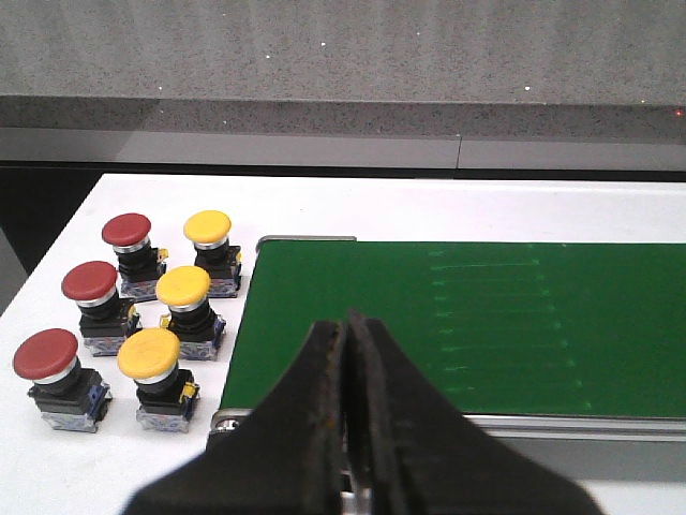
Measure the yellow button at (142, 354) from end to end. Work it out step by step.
True size ~ 3.7 cm
Edges: (118, 354), (178, 354)
Apparent size = 178 - 118 = 60 px
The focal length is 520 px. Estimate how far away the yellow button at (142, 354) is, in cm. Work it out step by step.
Depth = focal length * true size / apparent size = 520 * 3.7 / 60 = 32.1 cm
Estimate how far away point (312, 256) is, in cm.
40.7
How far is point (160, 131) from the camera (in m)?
0.592
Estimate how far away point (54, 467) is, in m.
0.357
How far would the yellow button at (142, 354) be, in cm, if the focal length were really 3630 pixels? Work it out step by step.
Depth = focal length * true size / apparent size = 3630 * 3.7 / 60 = 223.8 cm
